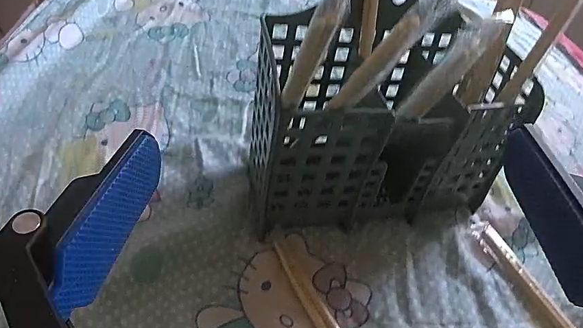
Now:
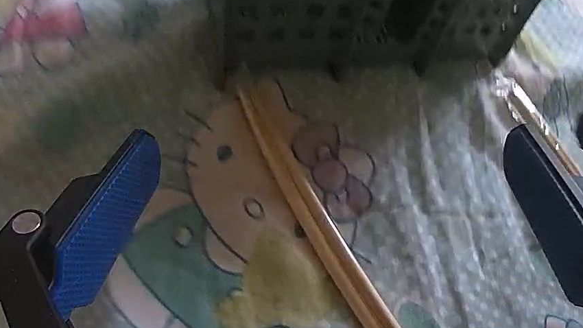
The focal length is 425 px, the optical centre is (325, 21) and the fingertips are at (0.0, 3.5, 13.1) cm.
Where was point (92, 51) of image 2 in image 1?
[166, 213]
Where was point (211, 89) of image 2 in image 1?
[255, 242]
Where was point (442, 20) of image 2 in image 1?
[423, 187]
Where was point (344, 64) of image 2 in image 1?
[350, 221]
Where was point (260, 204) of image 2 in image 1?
[291, 318]
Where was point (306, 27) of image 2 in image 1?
[322, 200]
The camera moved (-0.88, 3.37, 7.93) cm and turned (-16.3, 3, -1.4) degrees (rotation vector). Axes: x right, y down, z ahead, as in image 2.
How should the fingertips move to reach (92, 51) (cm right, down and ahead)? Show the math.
Match in image 1: (166, 213)
Lens distortion: noticeable, but triangulation still works here
Without the rotation = (166, 213) rotated by (16.3, -3, 1.4) degrees = (151, 79)
Disparity in x = 151 - 92 = 59 px
Pixels from centre = 151 - 325 = -174 px
Depth = (focal length * move right - pixels from centre * move ahead) / disparity = (425 * (-0.88) - (-174) * 7.93) / 59 = (-374 - (-1379.82)) / 59 = 1005.82 / 59 = 17.0 cm
Right of the camera ~ -10.4 cm
Down from the camera ~ 1.4 cm
From the fingertips = (right, down, depth) - fingertips = (-10.4, 1.4, 17.0) - (0.0, 3.5, 13.1) = (-10.4, -2.1, 3.9) cm
Would the fingertips close on that exact spot? no
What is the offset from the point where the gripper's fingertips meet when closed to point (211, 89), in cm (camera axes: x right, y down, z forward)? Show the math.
Match in image 1: (255, 242)
Lens distortion: too large to triangulate
Estimated depth ~ 17.7 cm
Right of the camera ~ -4.9 cm
Down from the camera ~ 2.9 cm
From the fingertips = (right, down, depth) - fingertips = (-4.9, 2.9, 17.7) - (0.0, 3.5, 13.1) = (-4.9, -0.6, 4.6) cm
Would the fingertips close on that exact spot? no
